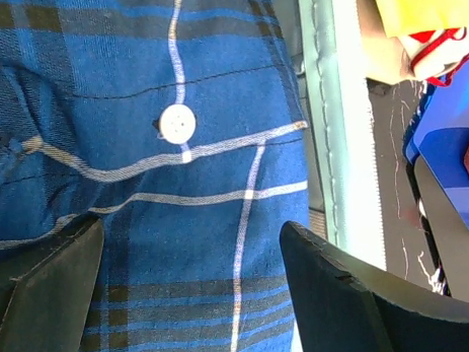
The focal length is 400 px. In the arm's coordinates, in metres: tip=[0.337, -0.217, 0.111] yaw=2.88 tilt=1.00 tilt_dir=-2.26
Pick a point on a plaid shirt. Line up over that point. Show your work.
Plaid shirt: pixel (172, 57)
Going straight down, the gripper lands at: (188, 233)
Offset right in the picture ≈ -0.025 m
Offset up in the picture ≈ 0.054 m
Picture right, in the arm's axes = (cos(yaw), sin(yaw)) = (cos(2.88), sin(2.88)) = (-0.966, 0.259)
Picture up, in the arm's axes = (-sin(yaw), cos(yaw)) = (-0.259, -0.966)
Move = offset right * picture right + offset up * picture up = -0.025 * (-0.966, 0.259) + 0.054 * (-0.259, -0.966) = (0.010, -0.059) m
New position = tip + move = (0.337, -0.217) + (0.010, -0.059) = (0.347, -0.276) m
Distance to move = sqrt(0.010^2 + (-0.059)^2) = 0.060 m
Already lined up (within 0.02 m)? 0.060 >= 0.02, so no
